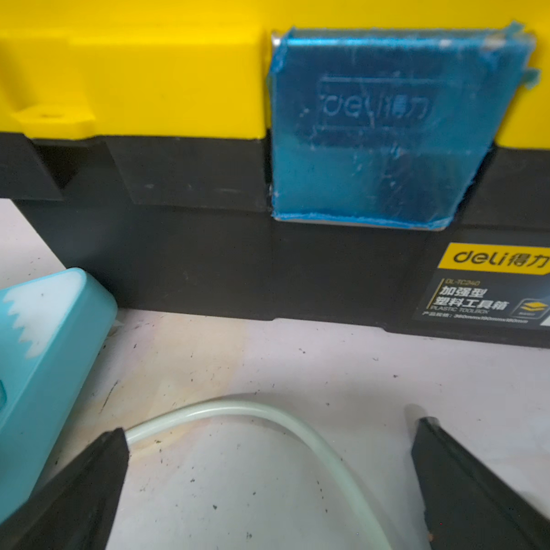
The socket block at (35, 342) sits 12.5 cm from the gripper's fingertips.
